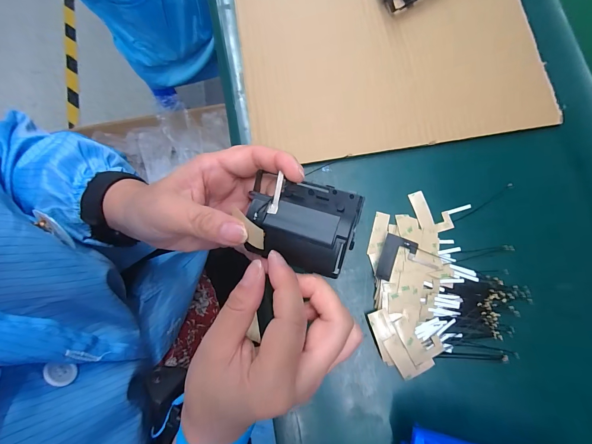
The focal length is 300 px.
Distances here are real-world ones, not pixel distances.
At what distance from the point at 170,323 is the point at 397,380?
0.794 ft

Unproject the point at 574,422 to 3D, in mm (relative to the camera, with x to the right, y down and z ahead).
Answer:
(231, 166, 248)

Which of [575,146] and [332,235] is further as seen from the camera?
[575,146]

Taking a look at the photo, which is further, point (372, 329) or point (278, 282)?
point (372, 329)

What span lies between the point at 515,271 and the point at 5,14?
2.219m

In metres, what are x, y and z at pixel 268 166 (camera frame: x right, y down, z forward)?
(-0.017, -0.034, 0.186)

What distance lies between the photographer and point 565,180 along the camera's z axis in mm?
281

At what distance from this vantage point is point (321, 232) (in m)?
0.169

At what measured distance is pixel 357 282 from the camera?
274 mm

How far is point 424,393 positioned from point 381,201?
0.169 meters

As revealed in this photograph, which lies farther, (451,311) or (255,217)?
(451,311)

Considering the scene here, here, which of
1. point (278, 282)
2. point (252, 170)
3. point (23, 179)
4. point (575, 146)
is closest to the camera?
point (278, 282)

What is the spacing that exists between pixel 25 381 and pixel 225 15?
37.0cm

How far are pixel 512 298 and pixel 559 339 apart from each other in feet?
0.173

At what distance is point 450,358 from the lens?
10.10 inches

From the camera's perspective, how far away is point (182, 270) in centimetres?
38.3

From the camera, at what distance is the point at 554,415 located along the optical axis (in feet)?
0.812

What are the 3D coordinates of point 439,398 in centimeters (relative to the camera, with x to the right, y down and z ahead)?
(12.0, 14.7, 24.9)

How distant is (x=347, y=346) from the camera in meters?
0.175

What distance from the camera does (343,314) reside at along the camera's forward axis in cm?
16.2

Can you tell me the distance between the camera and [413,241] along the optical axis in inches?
10.55

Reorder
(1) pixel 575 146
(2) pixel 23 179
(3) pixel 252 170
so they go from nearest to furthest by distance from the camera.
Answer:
1. (3) pixel 252 170
2. (2) pixel 23 179
3. (1) pixel 575 146

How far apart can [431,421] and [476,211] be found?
186 millimetres
